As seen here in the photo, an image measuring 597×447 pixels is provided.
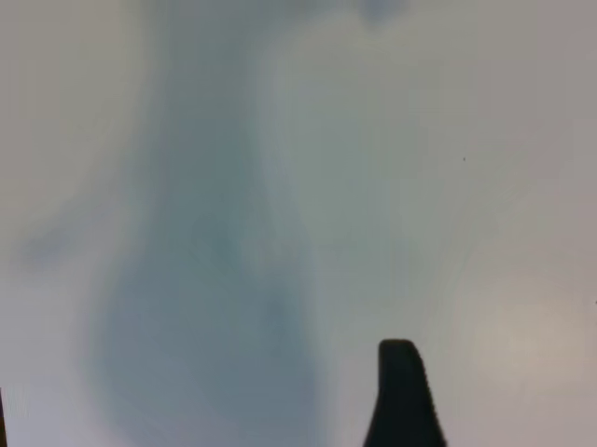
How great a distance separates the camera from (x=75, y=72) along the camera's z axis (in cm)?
21.2

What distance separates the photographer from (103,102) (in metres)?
0.21

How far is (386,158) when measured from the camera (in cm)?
20.8

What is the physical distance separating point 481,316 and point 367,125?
10.0cm

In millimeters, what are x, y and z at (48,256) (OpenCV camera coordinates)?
(-124, 22, 235)

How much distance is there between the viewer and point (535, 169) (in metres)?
0.20

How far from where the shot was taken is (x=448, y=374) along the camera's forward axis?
0.23 m

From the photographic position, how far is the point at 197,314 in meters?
0.24

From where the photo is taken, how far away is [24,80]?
0.703ft

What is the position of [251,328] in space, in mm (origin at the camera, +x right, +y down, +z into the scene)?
(-26, 57, 235)

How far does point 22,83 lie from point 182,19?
7.7cm

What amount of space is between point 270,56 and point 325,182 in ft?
0.19

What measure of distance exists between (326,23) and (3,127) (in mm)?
149

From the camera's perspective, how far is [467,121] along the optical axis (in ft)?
0.67

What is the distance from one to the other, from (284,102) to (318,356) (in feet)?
0.40

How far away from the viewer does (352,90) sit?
0.674ft

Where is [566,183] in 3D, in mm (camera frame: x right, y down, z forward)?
(111, -12, 205)

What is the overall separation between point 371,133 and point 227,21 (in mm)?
77
